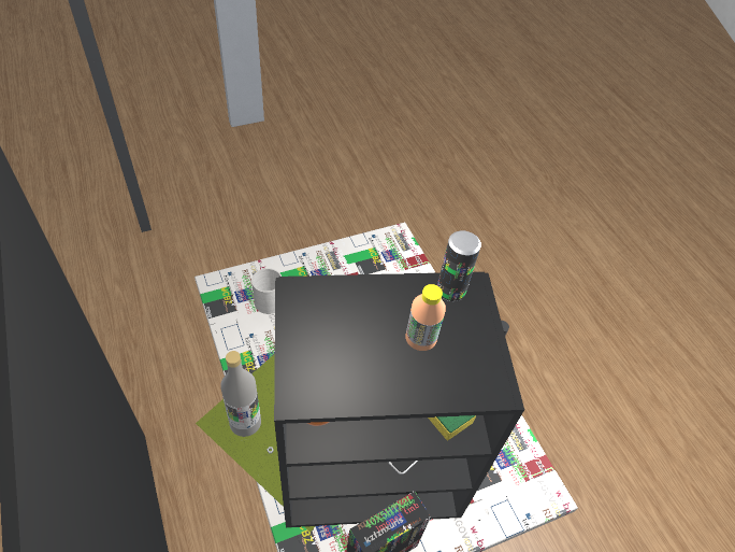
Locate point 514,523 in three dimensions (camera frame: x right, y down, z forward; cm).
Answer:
(32.9, 55.5, 138.6)

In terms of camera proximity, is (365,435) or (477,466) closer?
(365,435)

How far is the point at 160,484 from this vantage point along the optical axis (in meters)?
2.23

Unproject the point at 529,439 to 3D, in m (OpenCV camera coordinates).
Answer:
(0.396, 0.401, 1.517)

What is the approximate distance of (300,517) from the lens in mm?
1347

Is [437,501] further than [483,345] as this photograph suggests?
Yes

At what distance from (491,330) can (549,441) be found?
157.7cm

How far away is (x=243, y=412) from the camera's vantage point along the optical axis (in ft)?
4.50

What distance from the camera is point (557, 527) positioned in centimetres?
224.0

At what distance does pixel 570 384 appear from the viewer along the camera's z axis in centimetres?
262.0

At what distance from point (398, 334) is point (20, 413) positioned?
59.2 centimetres

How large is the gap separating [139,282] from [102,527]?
1728 mm

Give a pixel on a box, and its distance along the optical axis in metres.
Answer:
(386, 536), 1.155 metres

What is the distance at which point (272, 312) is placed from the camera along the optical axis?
66.66 inches

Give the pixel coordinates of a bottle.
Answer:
[426, 319]

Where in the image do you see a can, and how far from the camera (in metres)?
[458, 265], 1.018 metres

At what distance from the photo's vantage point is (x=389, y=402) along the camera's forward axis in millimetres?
965

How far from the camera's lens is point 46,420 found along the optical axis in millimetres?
1026

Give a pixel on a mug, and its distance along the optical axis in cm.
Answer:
[265, 284], 171.7 cm

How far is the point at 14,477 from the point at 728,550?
7.809 ft
